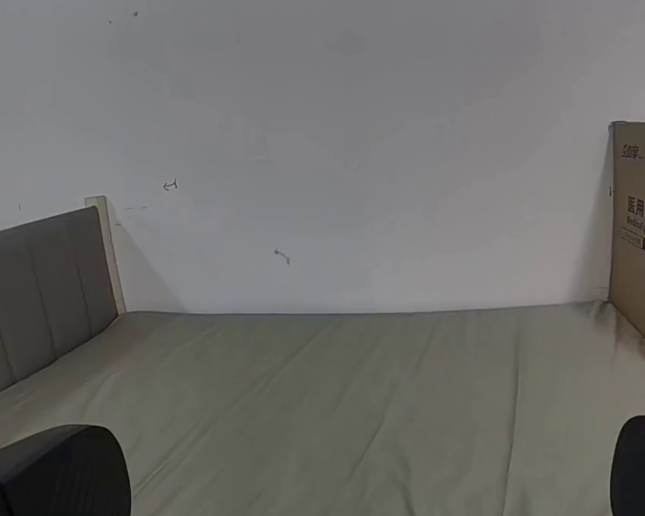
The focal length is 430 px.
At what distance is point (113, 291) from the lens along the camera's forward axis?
1322 millimetres

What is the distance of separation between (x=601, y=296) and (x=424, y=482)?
858 mm

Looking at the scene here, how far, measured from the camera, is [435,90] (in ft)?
3.35

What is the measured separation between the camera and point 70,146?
50.21 inches

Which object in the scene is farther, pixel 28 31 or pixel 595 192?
pixel 28 31

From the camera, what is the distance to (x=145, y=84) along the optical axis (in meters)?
1.17

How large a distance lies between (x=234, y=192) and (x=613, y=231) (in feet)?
3.51

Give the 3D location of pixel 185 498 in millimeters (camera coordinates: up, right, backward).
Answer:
(-346, -201, -548)

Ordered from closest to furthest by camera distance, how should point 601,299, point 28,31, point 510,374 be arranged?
point 510,374 < point 601,299 < point 28,31

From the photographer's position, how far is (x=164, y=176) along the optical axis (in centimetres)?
123.5

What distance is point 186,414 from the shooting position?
76.6 centimetres

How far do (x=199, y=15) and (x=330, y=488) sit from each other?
1.20 meters

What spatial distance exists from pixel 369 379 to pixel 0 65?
66.43 inches

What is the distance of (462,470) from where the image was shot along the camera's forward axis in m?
0.55

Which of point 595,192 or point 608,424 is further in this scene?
point 595,192

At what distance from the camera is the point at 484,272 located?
3.672 feet

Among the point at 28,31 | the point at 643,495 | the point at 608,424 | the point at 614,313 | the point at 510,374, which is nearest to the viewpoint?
the point at 643,495

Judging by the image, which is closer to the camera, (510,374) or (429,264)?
(510,374)

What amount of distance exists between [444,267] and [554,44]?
0.67 m

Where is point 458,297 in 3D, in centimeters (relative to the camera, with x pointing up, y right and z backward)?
(-11.4, 37.0, -115.0)

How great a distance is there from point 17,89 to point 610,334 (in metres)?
2.00

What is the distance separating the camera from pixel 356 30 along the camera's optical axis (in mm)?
1021

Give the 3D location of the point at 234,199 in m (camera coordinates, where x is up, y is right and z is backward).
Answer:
(0.164, -0.250, -1.209)
